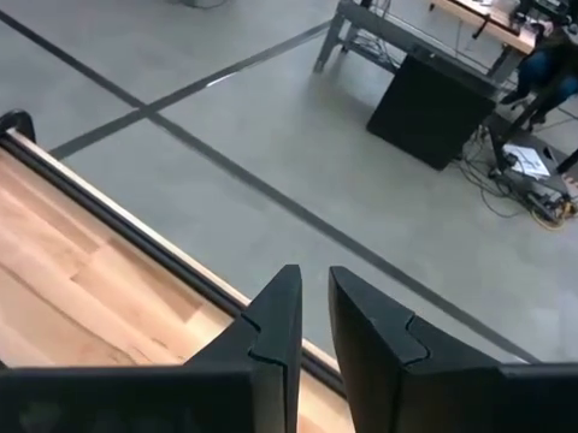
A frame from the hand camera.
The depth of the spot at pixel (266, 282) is 1.63 m.
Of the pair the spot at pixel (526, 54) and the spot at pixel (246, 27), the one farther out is the spot at pixel (246, 27).
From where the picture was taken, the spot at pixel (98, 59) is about 2.29 m away.
